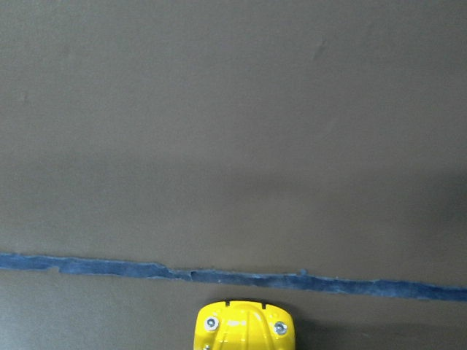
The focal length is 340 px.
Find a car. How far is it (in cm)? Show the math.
Location: (244, 329)
Opposite edges: (195, 324), (293, 324)
Size in the image = 293 - 195 = 98 px
Real size ≈ 4.6 cm
Distance = focal length × real size / size in the image = 340 × 4.6 / 98 = 16.0 cm
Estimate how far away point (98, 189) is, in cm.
15.8
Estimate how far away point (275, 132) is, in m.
0.15
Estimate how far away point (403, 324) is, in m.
0.17
